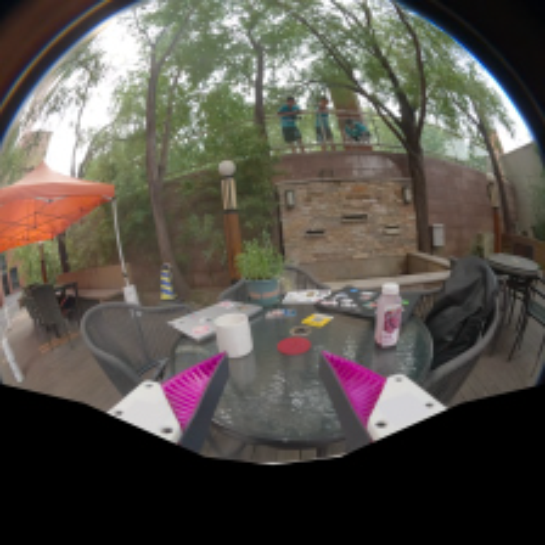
What depth would a depth sensor at the camera report for the white cup at pixel <234, 332>, in m? Answer in JSON.
=> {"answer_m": 0.51}
So how far away from us is the surface at <310, 246> in this picture, in m? Answer in JSON.
=> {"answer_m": 3.41}
How far do you reckon the white cup at pixel <234, 332> is from the brick wall at pixel <346, 220>, in m? Answer in JSON.
=> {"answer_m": 3.25}
For this image, determine the depth of the surface at <139, 237>. Measure in m. Answer in JSON.
=> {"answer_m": 3.02}
